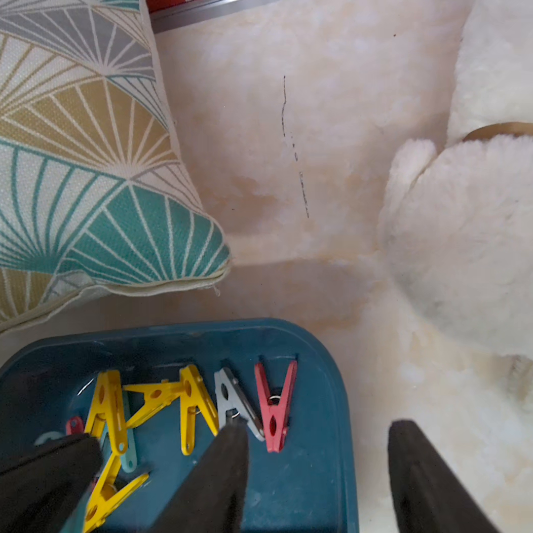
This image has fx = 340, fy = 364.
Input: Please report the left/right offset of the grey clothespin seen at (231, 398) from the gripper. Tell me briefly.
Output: It comes to 2.4 inches to the left.
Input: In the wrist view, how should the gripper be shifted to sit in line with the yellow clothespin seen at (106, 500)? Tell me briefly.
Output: Shift it 5.9 inches to the left and 6.6 inches down.
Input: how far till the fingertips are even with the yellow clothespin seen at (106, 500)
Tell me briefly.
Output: I'd say 3.2 inches.
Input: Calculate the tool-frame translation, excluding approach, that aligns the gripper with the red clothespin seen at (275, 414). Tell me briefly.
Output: Move 1.1 inches to the left and 4.4 inches down.
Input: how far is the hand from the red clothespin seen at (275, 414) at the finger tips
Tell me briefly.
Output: I'd put it at 6.2 inches.
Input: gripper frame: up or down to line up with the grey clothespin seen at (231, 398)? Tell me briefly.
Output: Shift down.
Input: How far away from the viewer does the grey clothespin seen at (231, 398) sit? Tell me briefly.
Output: I'd say 9.8 inches.
